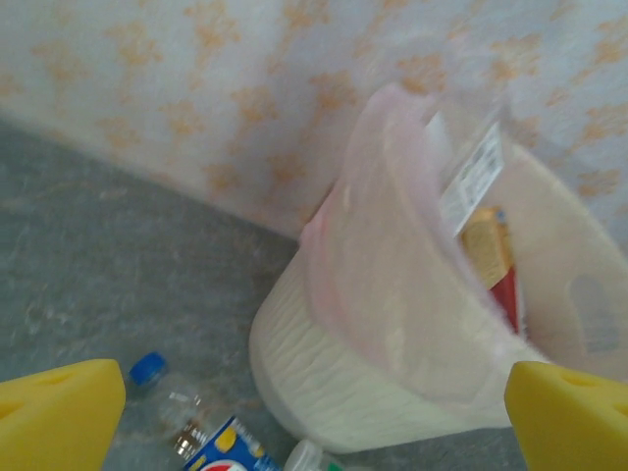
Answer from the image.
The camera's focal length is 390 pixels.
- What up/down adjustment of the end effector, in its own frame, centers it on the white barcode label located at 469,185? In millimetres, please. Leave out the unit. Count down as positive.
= 31
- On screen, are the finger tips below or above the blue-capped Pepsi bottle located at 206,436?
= above
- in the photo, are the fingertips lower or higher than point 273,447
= higher
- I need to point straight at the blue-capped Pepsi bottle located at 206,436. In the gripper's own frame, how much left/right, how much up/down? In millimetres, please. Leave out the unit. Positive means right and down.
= -93, 230
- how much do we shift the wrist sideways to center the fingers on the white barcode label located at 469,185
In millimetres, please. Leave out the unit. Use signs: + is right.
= 130
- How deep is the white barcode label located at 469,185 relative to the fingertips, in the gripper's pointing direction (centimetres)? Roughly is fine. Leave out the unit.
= 24
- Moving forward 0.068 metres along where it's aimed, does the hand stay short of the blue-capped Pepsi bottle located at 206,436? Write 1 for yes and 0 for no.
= 1
